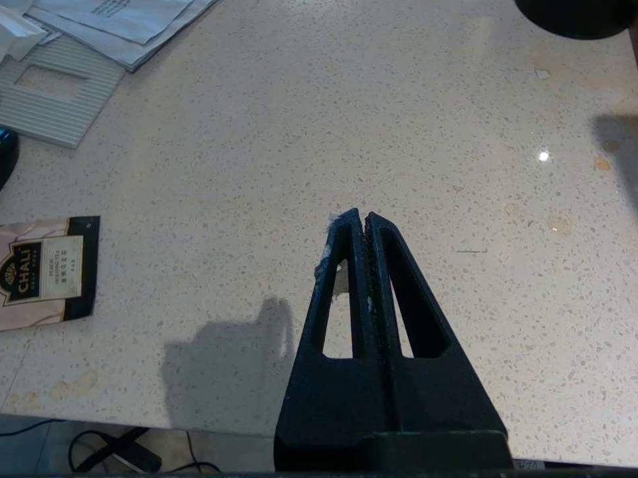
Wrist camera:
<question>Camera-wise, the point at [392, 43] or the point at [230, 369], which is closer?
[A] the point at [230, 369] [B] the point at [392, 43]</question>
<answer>[A]</answer>
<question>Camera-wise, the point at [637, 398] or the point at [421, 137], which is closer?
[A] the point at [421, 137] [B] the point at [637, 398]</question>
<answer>[B]</answer>
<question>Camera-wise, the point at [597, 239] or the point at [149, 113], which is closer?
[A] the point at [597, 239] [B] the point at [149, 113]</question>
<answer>[A]</answer>
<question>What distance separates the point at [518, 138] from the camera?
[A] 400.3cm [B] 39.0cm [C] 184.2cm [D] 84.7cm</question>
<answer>[B]</answer>
